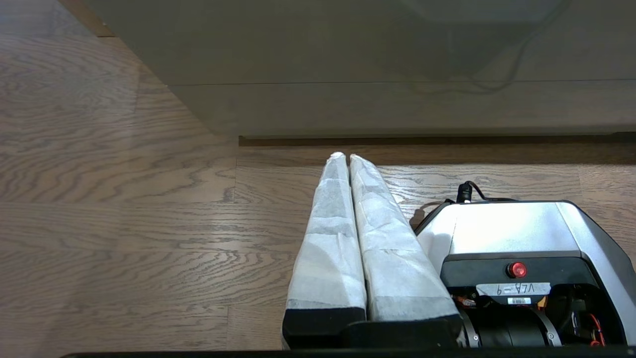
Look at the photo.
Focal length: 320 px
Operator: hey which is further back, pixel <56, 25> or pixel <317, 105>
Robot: Pixel <56, 25>, by depth.
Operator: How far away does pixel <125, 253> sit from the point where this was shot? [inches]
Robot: It's 33.7 inches away.
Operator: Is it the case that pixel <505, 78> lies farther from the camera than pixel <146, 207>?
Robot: no
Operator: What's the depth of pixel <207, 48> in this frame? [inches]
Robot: It's about 19.6 inches away.
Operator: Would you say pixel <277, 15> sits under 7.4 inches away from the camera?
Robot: no
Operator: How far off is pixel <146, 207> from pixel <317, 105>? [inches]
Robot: roughly 21.6 inches
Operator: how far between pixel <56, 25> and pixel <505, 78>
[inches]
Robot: About 49.6 inches.
